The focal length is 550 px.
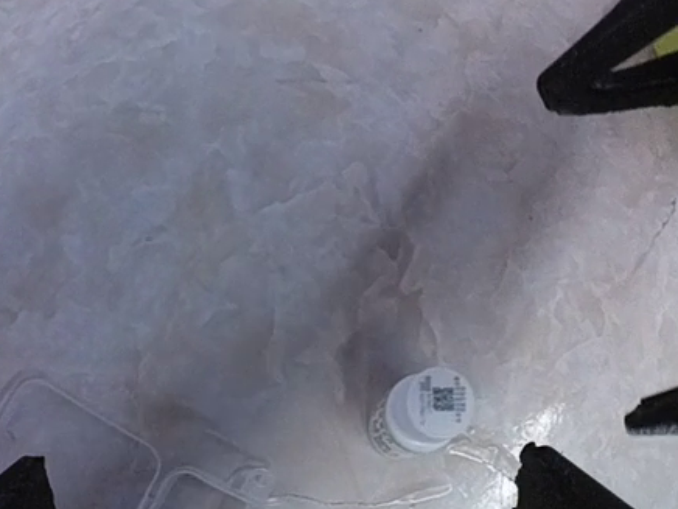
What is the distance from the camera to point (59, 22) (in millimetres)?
275

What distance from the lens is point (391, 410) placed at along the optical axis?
0.621 feet

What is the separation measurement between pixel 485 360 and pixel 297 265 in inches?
3.72

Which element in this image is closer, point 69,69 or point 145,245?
point 145,245

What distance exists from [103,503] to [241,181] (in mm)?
157

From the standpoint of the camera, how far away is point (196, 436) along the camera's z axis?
21.0 cm

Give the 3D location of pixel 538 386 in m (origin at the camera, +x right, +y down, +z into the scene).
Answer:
(0.092, 0.061, 0.237)

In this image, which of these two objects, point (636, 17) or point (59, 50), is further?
point (59, 50)

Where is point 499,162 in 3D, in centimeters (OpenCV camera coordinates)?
(8.5, -4.7, 27.7)

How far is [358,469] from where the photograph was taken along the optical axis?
21.5 cm

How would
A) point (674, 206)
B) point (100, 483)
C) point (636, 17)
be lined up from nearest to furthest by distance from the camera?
point (636, 17) < point (100, 483) < point (674, 206)

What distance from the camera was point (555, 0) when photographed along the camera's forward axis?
1.102 ft

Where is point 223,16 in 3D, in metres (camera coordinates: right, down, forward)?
(-0.065, -0.136, 0.289)

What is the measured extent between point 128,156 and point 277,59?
0.10 m

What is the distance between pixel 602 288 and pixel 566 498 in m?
0.20

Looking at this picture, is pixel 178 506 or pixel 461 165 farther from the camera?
pixel 461 165

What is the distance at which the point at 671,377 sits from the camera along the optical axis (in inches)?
9.72

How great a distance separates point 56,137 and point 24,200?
0.123ft

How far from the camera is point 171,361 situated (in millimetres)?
219

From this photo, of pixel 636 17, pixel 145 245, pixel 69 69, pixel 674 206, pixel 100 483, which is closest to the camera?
pixel 636 17

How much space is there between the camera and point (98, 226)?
9.26 inches

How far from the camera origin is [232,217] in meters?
0.25

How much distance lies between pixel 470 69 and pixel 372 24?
63 mm
